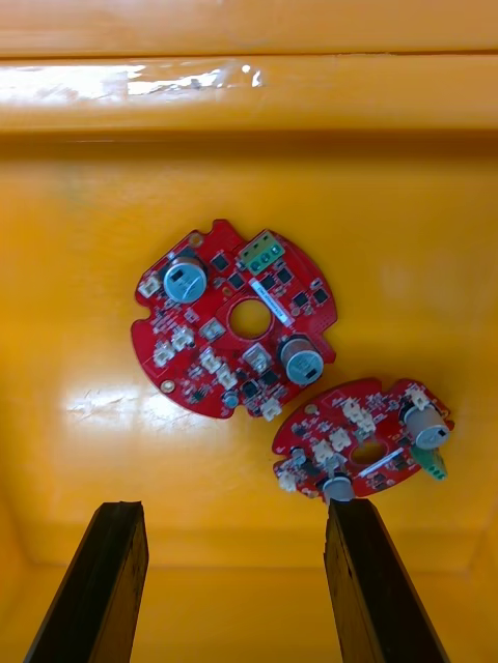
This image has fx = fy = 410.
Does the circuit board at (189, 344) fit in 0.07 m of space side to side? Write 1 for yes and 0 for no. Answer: 0
